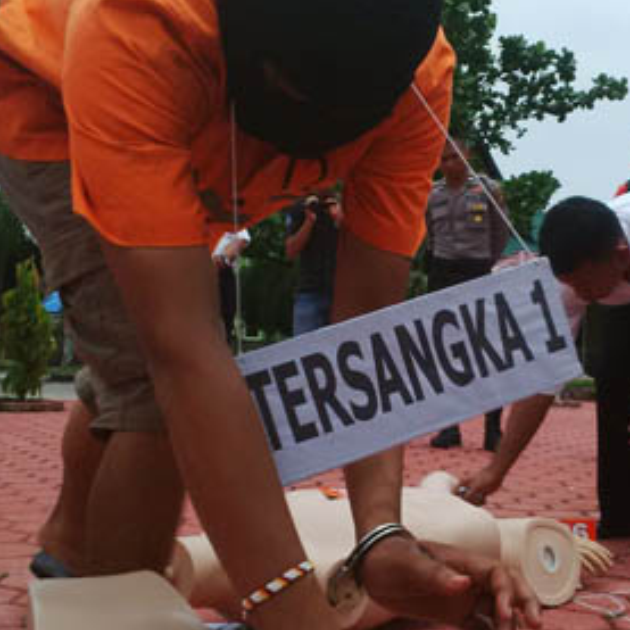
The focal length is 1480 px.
The surface at (355,189) is more remote from the camera than the surface at (173,267) by 46 centimeters.
The range from the camera to the white string at (235,230) is 254 centimeters.
The surface at (435,340) has a depth from the camera of 241 centimeters.
The z-distance from the camera to the surface at (512,346) is 243 centimeters.
A straight line from the white string at (235,230) to the surface at (435,340) would be 41 centimeters long.
